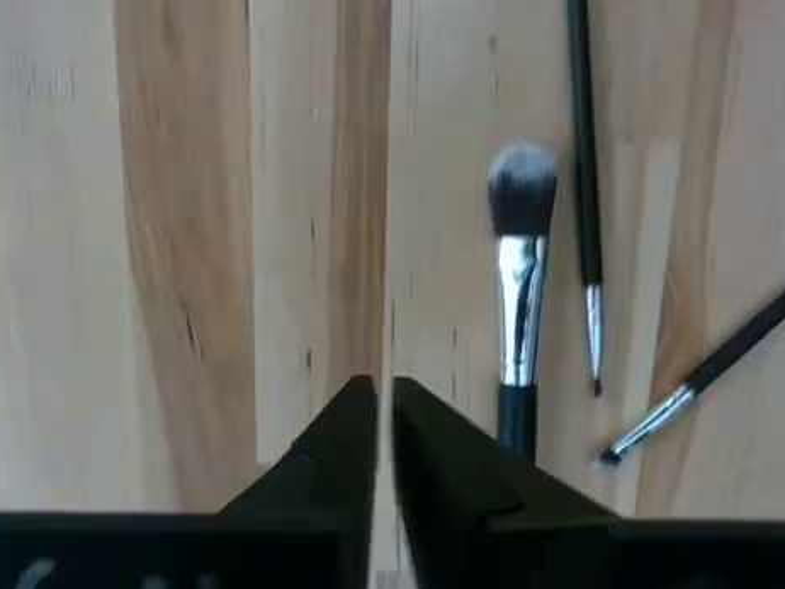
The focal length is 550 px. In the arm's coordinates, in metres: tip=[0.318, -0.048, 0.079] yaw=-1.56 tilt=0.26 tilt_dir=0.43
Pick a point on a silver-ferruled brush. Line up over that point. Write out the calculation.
Silver-ferruled brush: pixel (522, 289)
Where the gripper would land: (396, 343)
Error right in the image ≈ 0.039 m
Error up in the image ≈ 0.019 m
Image right, in the arm's axes = (cos(yaw), sin(yaw)) = (cos(-1.56), sin(-1.56)) = (0.011, -1.000)
Image up, in the arm's axes = (-sin(yaw), cos(yaw)) = (1.000, 0.011)
Move = error right * image right + error up * image up = 0.039 * (0.011, -1.000) + 0.019 * (1.000, 0.011) = (0.019, -0.039) m
New position = tip + move = (0.318, -0.048) + (0.019, -0.039) = (0.337, -0.087) m
Distance to move = sqrt(0.019^2 + (-0.039)^2) = 0.043 m
Lined up to begin with (within 0.02 m)? 0.043 >= 0.02, so no
